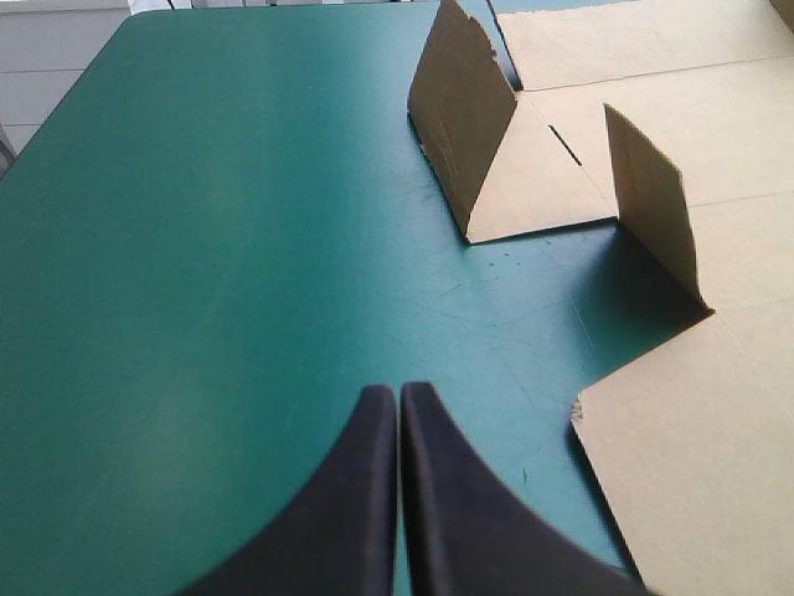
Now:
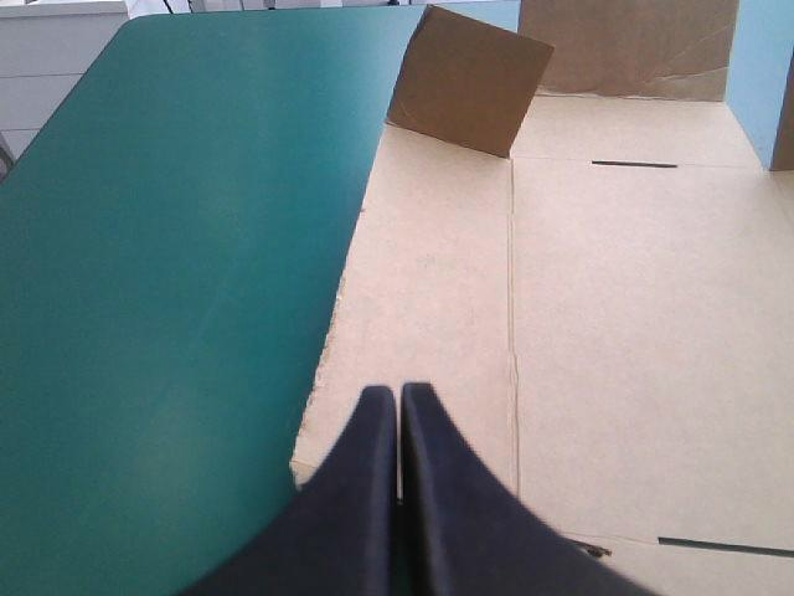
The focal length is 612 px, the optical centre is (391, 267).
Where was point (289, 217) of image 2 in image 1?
[291, 215]
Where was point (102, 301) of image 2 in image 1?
[102, 297]
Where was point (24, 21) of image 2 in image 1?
[25, 16]
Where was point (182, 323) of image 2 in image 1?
[183, 320]
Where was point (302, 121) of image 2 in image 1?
[304, 117]
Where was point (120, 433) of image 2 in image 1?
[120, 431]
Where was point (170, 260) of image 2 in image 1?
[171, 256]
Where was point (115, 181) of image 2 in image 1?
[116, 177]
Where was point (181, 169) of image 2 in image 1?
[182, 165]
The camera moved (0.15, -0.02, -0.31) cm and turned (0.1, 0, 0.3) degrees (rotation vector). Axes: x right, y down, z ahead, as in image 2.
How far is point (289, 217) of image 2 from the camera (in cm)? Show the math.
In image 1: (291, 215)
Lens distortion: small
Without the rotation = (291, 215) rotated by (-0.1, 0, -0.3) degrees = (291, 217)
Parallax in x = 291 - 289 = 2 px, too small to triangulate
Depth by eye ≈ 42.6 cm
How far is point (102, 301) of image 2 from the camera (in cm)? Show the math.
In image 1: (102, 297)
Lens distortion: small
Without the rotation = (102, 297) rotated by (-0.1, 0, -0.3) degrees = (102, 300)
Parallax in y = 300 - 301 = -1 px, too small to triangulate
Depth by eye ≈ 37.6 cm
